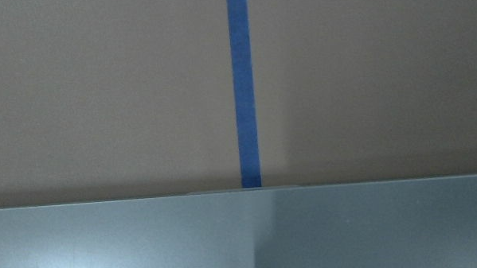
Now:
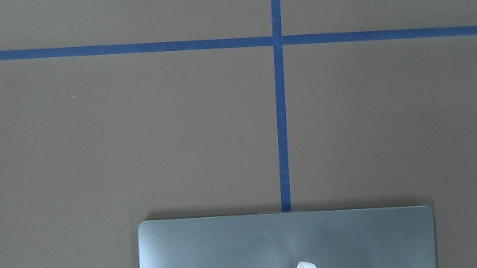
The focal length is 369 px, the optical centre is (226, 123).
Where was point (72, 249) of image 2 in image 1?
out of view
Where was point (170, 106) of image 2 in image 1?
out of view
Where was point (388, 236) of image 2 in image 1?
[475, 237]
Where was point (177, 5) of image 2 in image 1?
out of view
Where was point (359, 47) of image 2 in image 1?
out of view
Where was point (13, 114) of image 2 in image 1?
out of view
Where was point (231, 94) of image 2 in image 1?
out of view
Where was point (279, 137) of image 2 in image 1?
[233, 35]
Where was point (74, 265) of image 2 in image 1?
out of view
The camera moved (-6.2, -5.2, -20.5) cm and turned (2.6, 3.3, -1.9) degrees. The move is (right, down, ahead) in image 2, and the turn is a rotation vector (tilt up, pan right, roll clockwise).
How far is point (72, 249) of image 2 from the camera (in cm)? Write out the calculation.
Same point in image 1: out of view, so can't triangulate
Estimated depth ≈ 39.6 cm
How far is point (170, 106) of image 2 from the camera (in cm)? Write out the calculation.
Same point in image 1: out of view, so can't triangulate
Estimated depth ≈ 39.7 cm
